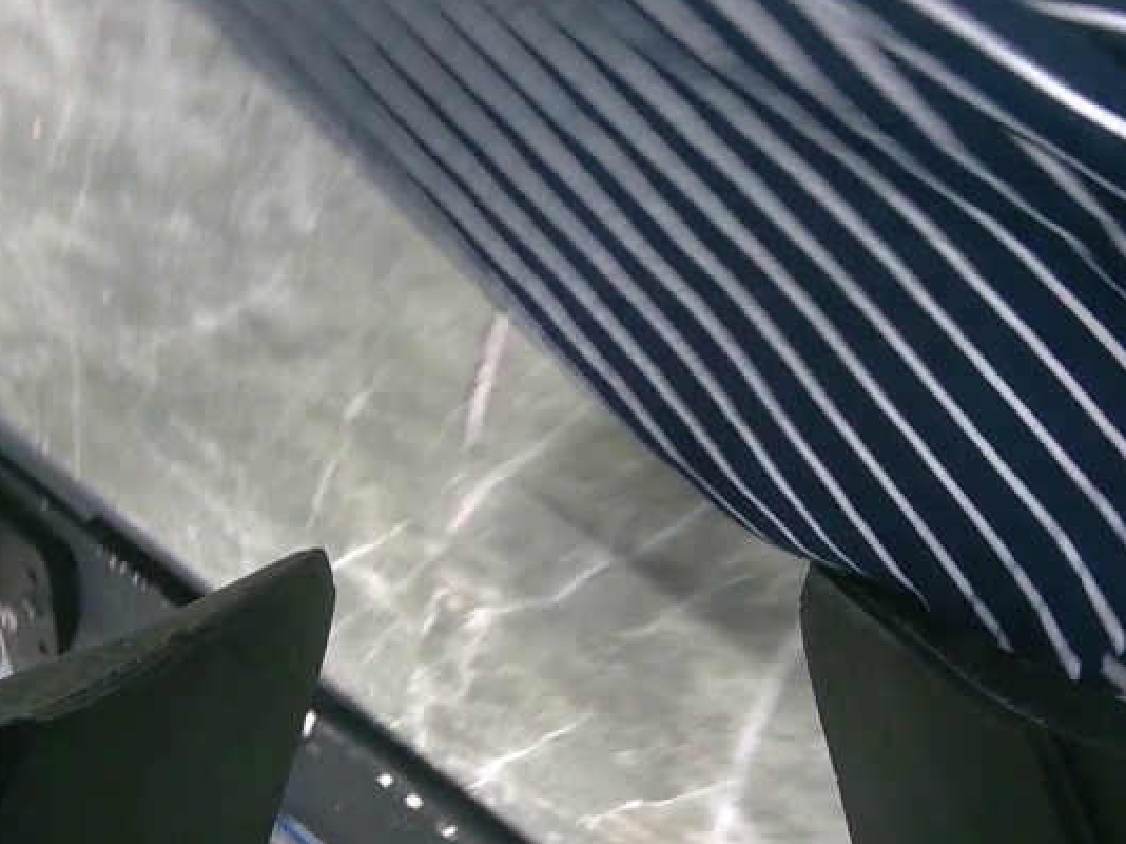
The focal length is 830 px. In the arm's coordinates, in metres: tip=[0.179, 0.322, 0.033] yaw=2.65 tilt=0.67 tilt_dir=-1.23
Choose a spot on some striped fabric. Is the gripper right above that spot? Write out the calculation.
Striped fabric: at (886, 243)
Going straight down, the gripper lands at: (626, 520)
Offset right in the image: about 0.044 m
Offset up in the image: about 0.060 m
Image right, in the arm's axes = (cos(yaw), sin(yaw)) = (cos(2.65), sin(2.65)) = (-0.882, 0.472)
Image up, in the arm's axes = (-sin(yaw), cos(yaw)) = (-0.472, -0.882)
Move = offset right * image right + offset up * image up = 0.044 * (-0.882, 0.472) + 0.060 * (-0.472, -0.882) = (-0.067, -0.032) m
Target = tip + move = (0.179, 0.322) + (-0.067, -0.032) = (0.112, 0.290) m
Length of the move = sqrt((-0.067)^2 + (-0.032)^2) = 0.074 m
Lined up (within 0.02 m)? 0.074 >= 0.02, so no
